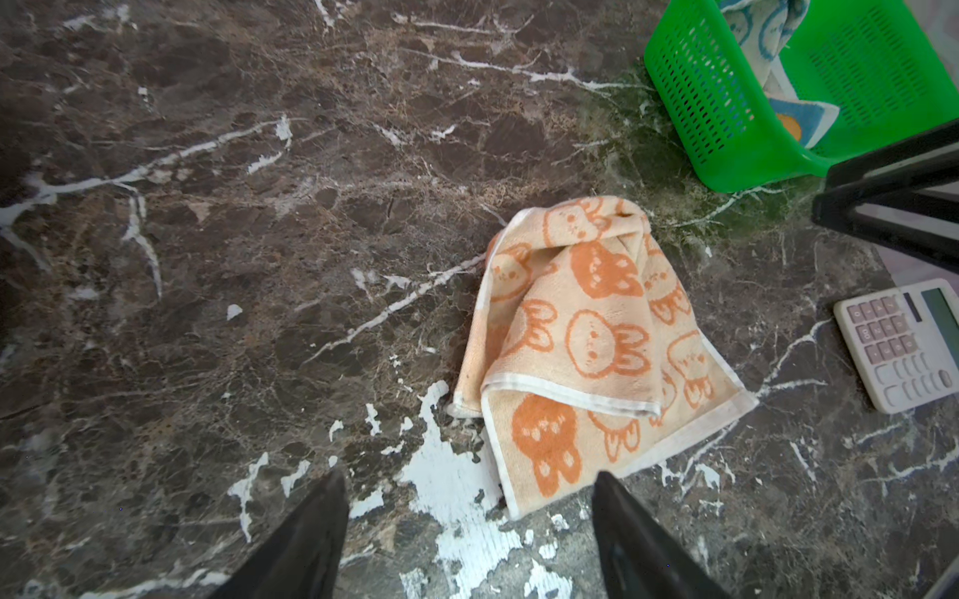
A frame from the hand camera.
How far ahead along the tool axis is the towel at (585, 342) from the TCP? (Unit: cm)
15.4
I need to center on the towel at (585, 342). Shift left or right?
right
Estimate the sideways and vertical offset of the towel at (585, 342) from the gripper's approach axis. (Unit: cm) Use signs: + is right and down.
(9.4, 5.6)
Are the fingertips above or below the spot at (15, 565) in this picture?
above
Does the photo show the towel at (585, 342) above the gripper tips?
yes
